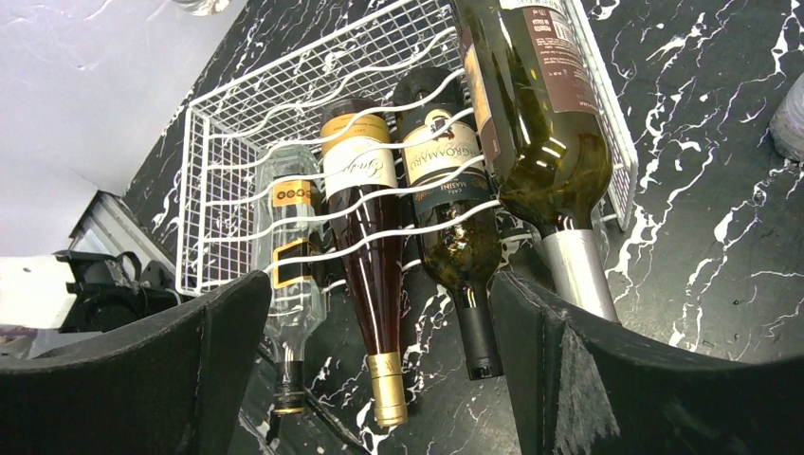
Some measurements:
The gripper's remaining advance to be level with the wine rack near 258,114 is 12.0in.
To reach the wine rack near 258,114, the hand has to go left.
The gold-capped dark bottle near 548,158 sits 5.4in from the gripper's fingertips.
